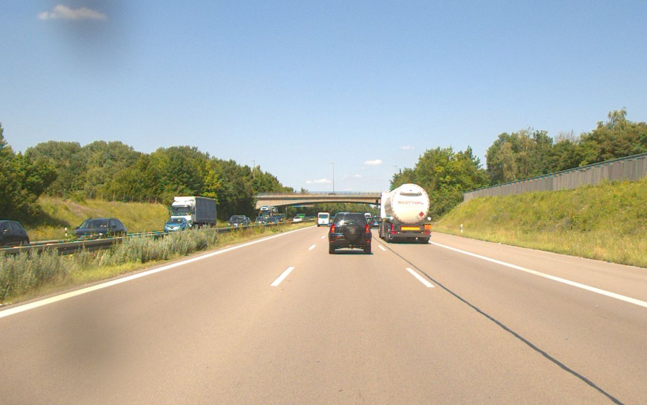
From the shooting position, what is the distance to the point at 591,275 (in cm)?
1956

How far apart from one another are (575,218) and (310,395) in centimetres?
4341

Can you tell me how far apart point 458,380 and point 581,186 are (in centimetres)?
5283

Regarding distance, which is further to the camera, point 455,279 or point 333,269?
point 333,269

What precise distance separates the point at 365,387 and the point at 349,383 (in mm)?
192

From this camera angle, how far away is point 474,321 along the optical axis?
10.9 metres

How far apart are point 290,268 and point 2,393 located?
15140 millimetres

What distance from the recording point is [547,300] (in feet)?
44.4

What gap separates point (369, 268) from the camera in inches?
854

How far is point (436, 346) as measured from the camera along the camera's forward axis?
341 inches

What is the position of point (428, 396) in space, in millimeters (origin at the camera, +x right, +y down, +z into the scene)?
(900, 1575, 6195)

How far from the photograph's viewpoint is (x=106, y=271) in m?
19.0

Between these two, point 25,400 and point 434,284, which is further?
point 434,284

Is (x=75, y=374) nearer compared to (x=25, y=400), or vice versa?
(x=25, y=400)

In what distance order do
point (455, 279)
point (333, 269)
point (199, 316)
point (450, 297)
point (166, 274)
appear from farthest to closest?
point (333, 269), point (166, 274), point (455, 279), point (450, 297), point (199, 316)

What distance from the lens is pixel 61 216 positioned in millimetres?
80976

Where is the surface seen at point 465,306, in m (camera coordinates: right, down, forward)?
(2.46, 1.72, 12.62)

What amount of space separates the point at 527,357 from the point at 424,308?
425 cm

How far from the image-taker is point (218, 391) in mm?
6447

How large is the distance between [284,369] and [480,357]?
221cm

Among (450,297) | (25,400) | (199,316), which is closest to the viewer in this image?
(25,400)

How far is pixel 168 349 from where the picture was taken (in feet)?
27.5

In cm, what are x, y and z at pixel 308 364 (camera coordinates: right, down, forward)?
(-16, 161, 762)
